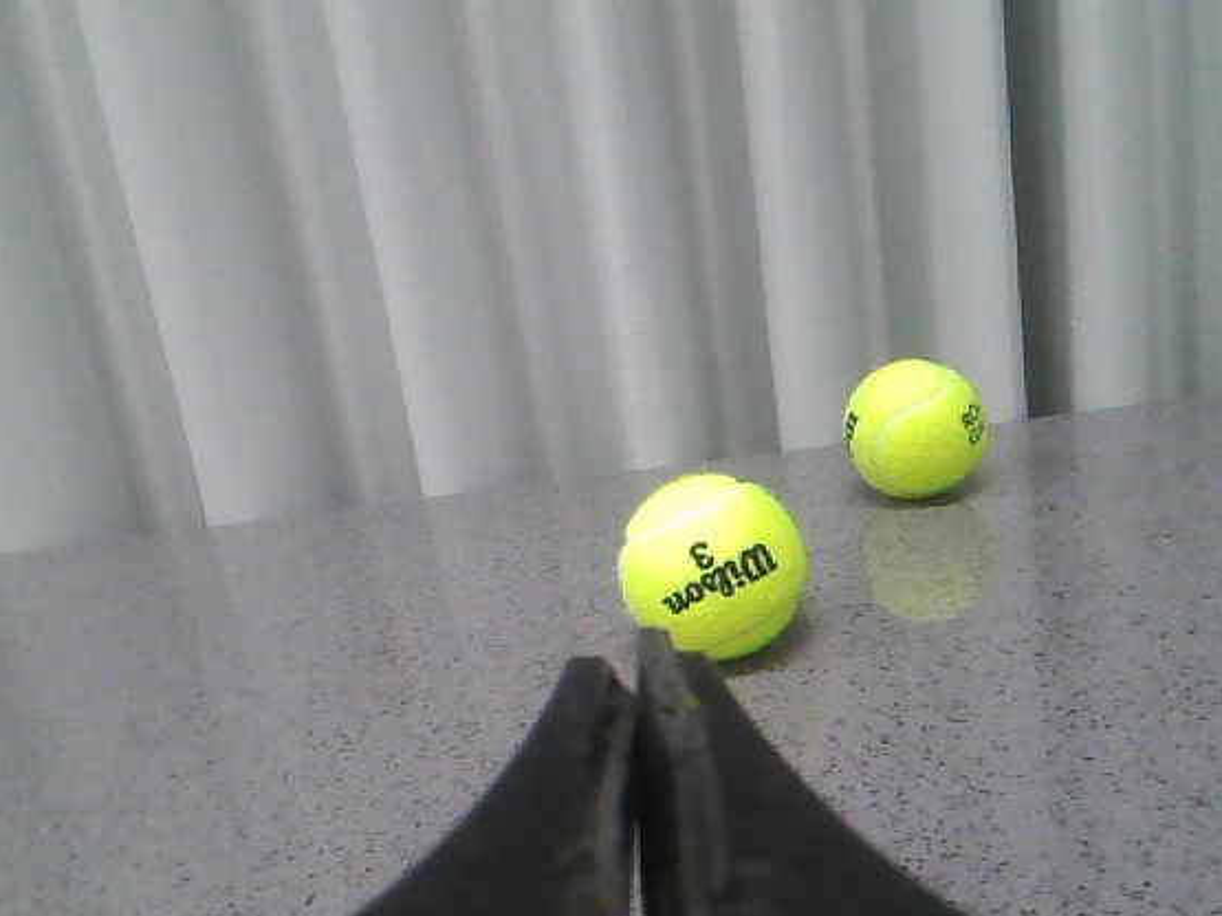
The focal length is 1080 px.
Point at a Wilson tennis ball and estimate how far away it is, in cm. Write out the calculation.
Position in the image: (714, 562)
Edge pixels: (625, 539), (802, 590)
Apparent span = √((802 - 625)² + (590 - 539)²) = 184 px
True span ≈ 6.5 cm
Depth = focal length · true span / apparent span = 1080 · 6.5 / 184 = 38.2 cm
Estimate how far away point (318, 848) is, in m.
0.320
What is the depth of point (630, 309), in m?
0.639
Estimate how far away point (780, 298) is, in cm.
64.4
